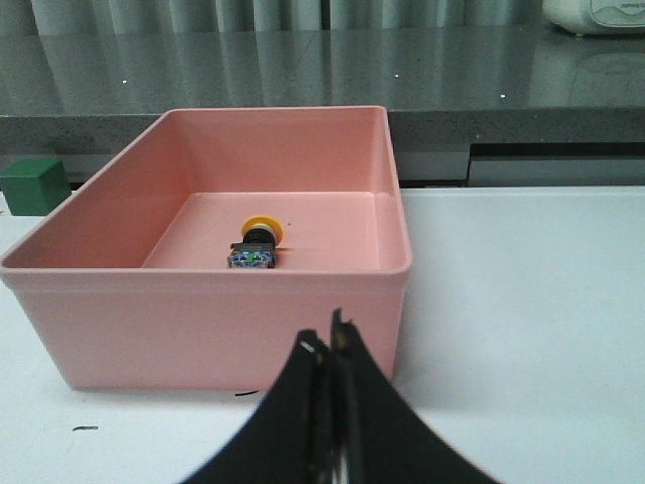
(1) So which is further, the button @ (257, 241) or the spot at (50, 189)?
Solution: The spot at (50, 189)
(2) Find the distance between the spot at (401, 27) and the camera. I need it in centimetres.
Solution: 106.9 centimetres
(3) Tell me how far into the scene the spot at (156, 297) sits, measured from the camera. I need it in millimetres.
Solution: 282 millimetres
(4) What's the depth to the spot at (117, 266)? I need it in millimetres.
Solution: 414 millimetres
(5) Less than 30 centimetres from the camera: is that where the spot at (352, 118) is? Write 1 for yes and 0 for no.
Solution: 0
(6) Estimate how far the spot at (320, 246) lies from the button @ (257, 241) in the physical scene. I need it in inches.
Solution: 2.8 inches
